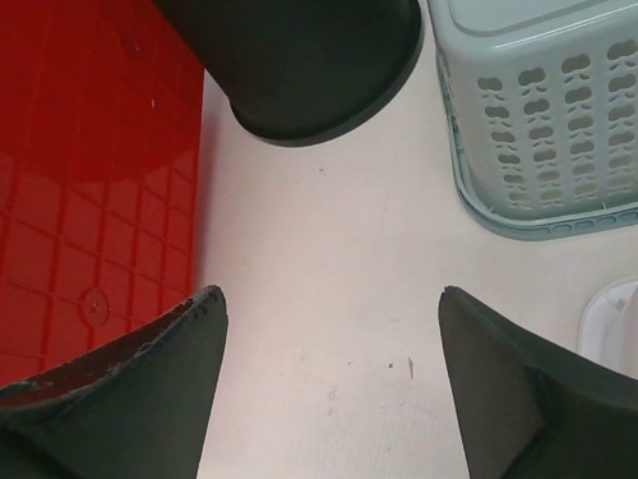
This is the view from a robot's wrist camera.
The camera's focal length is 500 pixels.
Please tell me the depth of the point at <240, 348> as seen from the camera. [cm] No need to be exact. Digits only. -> 45
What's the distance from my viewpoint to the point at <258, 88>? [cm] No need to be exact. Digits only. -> 47
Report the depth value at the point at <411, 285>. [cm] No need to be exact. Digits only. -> 40
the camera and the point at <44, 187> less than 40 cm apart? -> yes
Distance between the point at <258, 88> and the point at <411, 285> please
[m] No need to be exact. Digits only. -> 0.23
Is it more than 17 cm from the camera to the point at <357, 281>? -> yes
